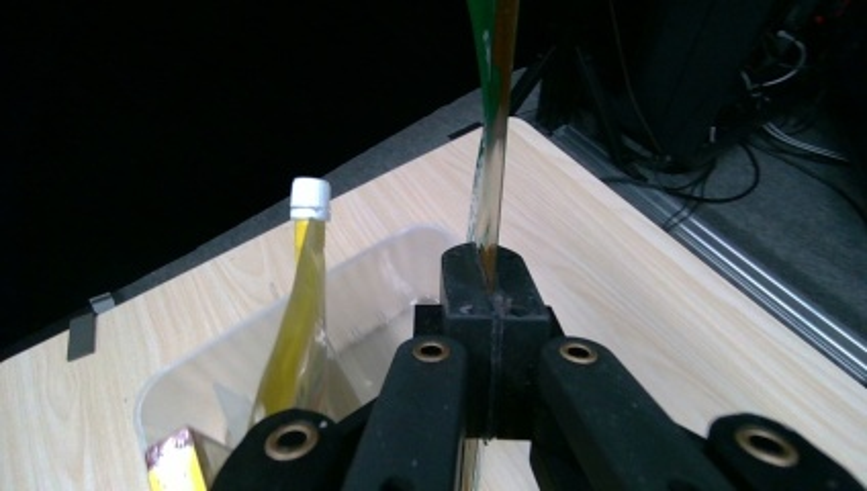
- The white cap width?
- ~0.018 meters.
